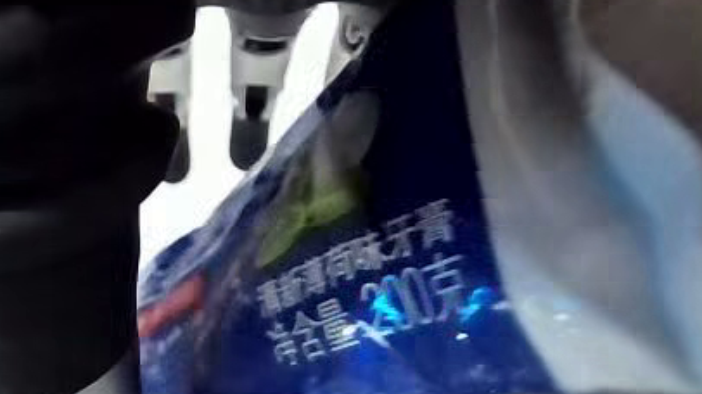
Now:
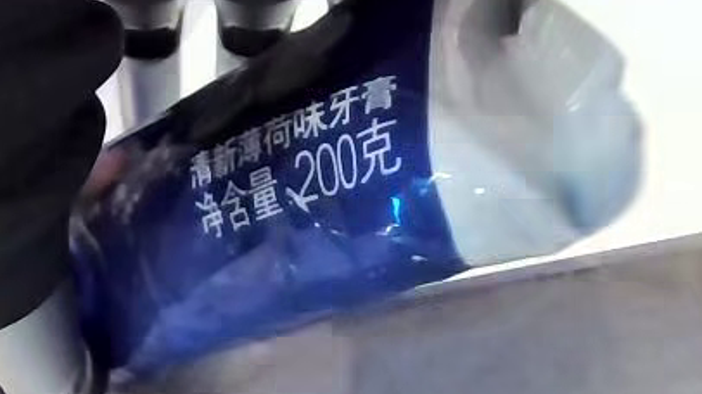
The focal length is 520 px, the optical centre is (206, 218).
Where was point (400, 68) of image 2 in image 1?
on the gripper
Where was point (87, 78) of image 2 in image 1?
on the gripper
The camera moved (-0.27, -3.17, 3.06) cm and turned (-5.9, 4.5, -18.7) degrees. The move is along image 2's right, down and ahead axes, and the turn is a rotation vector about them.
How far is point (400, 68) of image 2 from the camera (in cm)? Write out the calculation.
Same point in image 1: it moves with the camera, so can't triangulate
Estimated depth ≈ 7.8 cm
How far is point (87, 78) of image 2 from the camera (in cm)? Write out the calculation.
Same point in image 1: it moves with the camera, so can't triangulate
Estimated depth ≈ 6.2 cm
